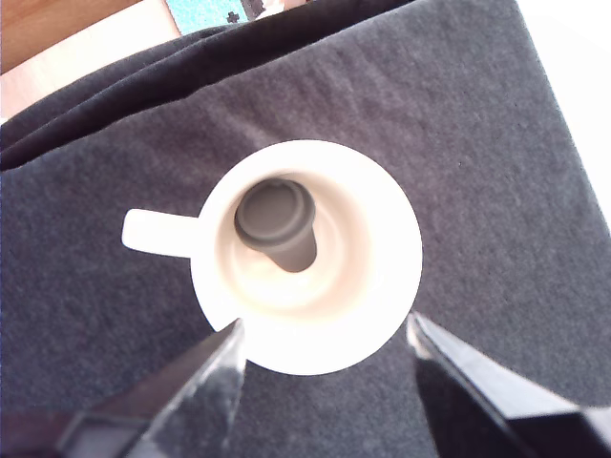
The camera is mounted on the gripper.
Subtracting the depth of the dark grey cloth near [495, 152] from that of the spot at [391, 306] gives -88 mm.
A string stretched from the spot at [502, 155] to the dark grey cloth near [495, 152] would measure 5 mm.
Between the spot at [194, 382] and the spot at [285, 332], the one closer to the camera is the spot at [194, 382].
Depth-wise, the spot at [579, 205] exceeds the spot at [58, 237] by 53 mm.
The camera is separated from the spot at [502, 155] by 251 mm.
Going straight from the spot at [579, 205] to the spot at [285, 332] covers 203 mm.
